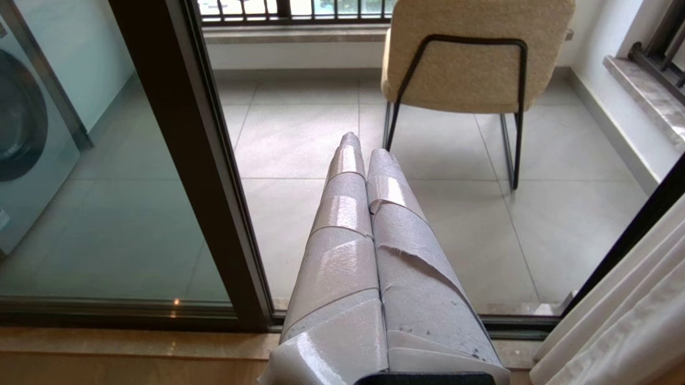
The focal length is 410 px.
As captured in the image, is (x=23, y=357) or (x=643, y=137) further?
(x=643, y=137)

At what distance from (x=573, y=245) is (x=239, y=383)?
4.075 ft

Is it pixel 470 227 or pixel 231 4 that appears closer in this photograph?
pixel 470 227

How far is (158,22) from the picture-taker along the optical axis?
565mm

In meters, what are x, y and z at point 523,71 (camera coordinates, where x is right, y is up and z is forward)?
(0.576, 0.384, 1.309)

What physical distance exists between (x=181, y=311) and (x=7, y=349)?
0.571 m

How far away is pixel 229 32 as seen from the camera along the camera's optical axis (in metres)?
2.222

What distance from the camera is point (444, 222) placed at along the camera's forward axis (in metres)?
1.587

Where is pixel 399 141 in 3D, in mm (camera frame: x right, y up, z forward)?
(262, 238, 1928)

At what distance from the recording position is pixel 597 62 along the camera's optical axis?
1.954m

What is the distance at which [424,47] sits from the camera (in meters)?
1.321

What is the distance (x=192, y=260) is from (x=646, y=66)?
6.148ft

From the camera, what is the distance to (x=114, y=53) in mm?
615

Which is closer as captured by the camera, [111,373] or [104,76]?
[104,76]

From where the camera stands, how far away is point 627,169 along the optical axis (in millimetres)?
1760

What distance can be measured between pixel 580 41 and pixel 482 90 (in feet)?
3.603

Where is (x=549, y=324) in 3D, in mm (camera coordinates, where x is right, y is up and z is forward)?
(586, -377, 1154)

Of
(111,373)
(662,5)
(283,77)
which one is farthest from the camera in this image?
(283,77)

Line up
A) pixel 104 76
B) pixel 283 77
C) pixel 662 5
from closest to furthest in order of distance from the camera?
pixel 104 76
pixel 662 5
pixel 283 77

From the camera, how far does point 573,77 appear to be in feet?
7.094

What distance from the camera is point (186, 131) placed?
0.703m

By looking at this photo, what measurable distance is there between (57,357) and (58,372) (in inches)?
1.98

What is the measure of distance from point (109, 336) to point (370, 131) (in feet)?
4.564
